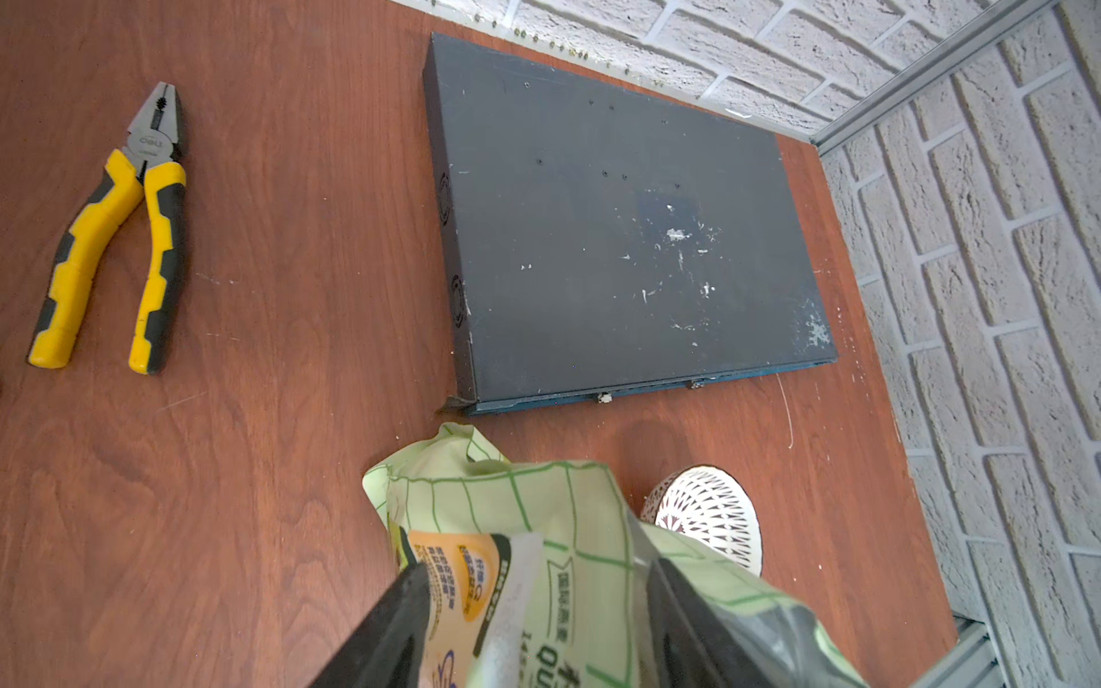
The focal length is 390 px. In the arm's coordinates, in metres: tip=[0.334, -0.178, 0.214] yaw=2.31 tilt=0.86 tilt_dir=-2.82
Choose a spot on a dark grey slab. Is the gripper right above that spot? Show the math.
Dark grey slab: pixel (625, 249)
Spot straight below the gripper: (493, 549)
Error right in the picture ≈ 0.150 m
Error up in the picture ≈ 0.202 m
Picture right, in the arm's axes = (cos(yaw), sin(yaw)) = (cos(2.31), sin(2.31)) = (-0.674, 0.739)
Picture up, in the arm's axes = (-sin(yaw), cos(yaw)) = (-0.739, -0.674)
Move = error right × picture right + error up × picture up = 0.150 × (-0.674, 0.739) + 0.202 × (-0.739, -0.674) = (-0.250, -0.025) m
Target = tip + move = (0.334, -0.178) + (-0.250, -0.025) = (0.084, -0.203) m
Length of the move = √((-0.250)² + (-0.025)²) = 0.251 m
Lined up (within 0.02 m)? 0.251 ≥ 0.02, so no
